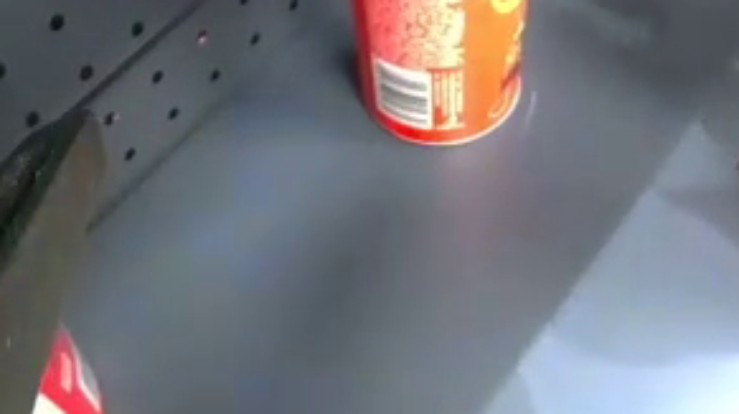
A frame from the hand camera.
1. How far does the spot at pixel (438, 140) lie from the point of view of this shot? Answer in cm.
33.5cm
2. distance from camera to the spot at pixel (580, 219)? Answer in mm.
311mm
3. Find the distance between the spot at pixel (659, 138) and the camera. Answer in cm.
32.7cm
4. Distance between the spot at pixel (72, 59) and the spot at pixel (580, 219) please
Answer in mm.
191mm
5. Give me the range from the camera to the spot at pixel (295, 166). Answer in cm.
33.8cm
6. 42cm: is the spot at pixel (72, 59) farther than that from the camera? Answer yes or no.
No
